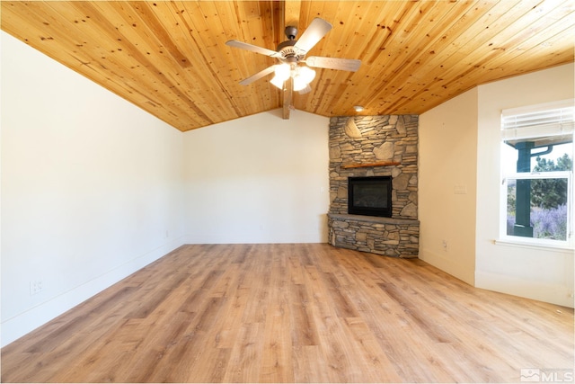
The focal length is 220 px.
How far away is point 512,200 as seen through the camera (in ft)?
8.35

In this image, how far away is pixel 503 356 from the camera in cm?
156

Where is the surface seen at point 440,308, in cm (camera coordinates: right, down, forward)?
(154, 117, 216)

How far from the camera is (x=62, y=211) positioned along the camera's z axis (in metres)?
2.12

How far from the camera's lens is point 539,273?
2.34 metres

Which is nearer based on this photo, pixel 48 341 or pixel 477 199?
pixel 48 341

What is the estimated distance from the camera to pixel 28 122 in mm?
1830

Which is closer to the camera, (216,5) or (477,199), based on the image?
(216,5)

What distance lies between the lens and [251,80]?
2.15 m

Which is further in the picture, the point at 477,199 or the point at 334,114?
the point at 334,114

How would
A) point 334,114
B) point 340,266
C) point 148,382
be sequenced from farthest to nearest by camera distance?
point 334,114 → point 340,266 → point 148,382

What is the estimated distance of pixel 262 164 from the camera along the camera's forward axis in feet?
15.4

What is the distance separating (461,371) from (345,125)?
3943 mm

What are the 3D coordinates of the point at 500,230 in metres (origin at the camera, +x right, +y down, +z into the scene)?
(2.53, 0.46, 2.55)

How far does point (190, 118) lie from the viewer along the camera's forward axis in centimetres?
404

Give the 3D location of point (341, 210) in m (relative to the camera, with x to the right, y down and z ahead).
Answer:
(1.15, 0.40, 4.56)

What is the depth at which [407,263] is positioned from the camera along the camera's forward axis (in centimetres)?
346

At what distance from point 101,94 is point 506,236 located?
201 inches

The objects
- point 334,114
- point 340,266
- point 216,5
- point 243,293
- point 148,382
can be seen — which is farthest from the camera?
point 334,114

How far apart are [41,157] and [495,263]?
4866mm

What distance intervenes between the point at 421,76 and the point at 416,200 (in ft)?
6.89

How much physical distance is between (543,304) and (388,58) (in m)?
3.04

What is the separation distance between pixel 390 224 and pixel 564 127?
2.25m
